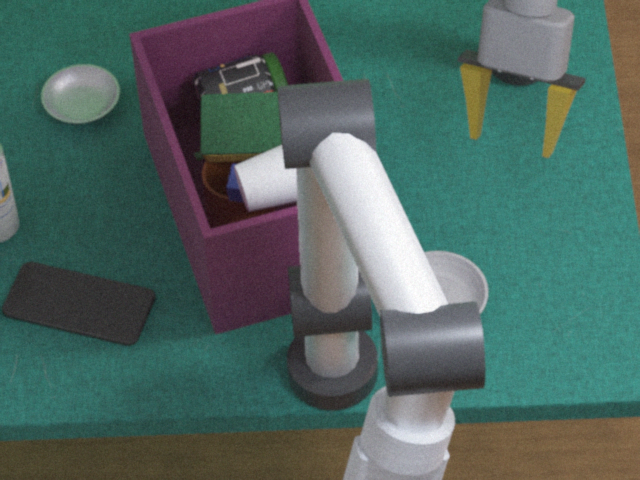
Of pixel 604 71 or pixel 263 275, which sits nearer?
pixel 263 275

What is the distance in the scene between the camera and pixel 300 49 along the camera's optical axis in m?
2.370

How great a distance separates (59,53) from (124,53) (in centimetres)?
7.8

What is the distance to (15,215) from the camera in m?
2.309

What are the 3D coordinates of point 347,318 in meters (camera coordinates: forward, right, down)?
(2.062, 0.027, 0.078)

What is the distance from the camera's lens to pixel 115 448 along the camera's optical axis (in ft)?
9.618

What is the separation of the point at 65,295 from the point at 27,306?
0.140 ft

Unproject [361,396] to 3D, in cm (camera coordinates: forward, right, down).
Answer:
(216.6, 4.3, 16.3)

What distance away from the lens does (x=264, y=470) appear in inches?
114.27

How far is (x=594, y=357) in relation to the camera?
2.203 metres

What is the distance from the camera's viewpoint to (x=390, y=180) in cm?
235.9

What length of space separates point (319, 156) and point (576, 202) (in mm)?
641

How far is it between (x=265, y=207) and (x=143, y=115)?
0.830 ft

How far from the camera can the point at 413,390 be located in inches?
66.75

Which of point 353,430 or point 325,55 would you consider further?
point 353,430

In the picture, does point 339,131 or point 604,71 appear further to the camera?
point 604,71

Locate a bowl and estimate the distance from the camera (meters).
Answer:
[80, 93], 2.448 meters

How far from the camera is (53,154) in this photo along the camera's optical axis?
7.864 feet
